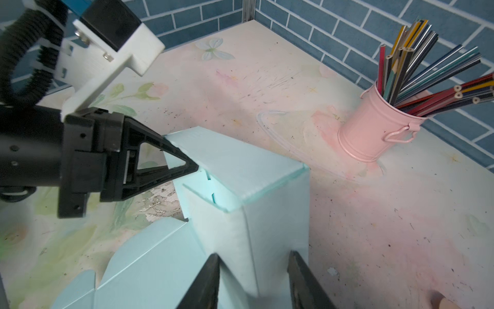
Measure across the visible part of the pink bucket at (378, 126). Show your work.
Real size ≈ 11.3 cm
Edge pixels: (359, 160), (393, 107)
Size in the image = √((393 - 359)² + (160 - 107)²) = 63 px
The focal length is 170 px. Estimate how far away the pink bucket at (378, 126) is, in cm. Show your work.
Depth = focal length · real size / size in the image = 170 · 11.3 / 63 = 30.5 cm
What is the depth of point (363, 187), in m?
0.321
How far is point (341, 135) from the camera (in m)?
0.361
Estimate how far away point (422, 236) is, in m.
0.287
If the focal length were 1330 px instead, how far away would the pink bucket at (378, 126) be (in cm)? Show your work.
Depth = focal length · real size / size in the image = 1330 · 11.3 / 63 = 238.6 cm
